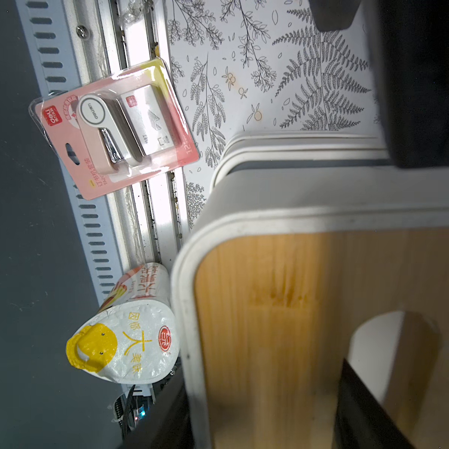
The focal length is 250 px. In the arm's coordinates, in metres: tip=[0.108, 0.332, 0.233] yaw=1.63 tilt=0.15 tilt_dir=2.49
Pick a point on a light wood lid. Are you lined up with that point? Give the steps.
Light wood lid: pixel (288, 295)
Where the gripper would land: (245, 203)
Gap right in the picture ≈ 0.004 m
Gap up in the picture ≈ 0.042 m (as if seen from straight overhead; perspective puts the point's pixel below the landing spot)
Picture right, in the arm's axes = (cos(yaw), sin(yaw)) = (cos(1.63), sin(1.63)) = (-0.059, 0.998)
Picture up, in the arm's axes = (-sin(yaw), cos(yaw)) = (-0.998, -0.059)
Move = gap right * picture right + gap up * picture up = 0.004 * (-0.059, 0.998) + 0.042 * (-0.998, -0.059) = (-0.042, 0.002) m
New position = tip + move = (0.108, 0.332) + (-0.042, 0.002) = (0.066, 0.334) m
Length of the move = sqrt((-0.042)^2 + 0.002^2) = 0.042 m
Lined up (within 0.02 m)? 0.042 >= 0.02, so no
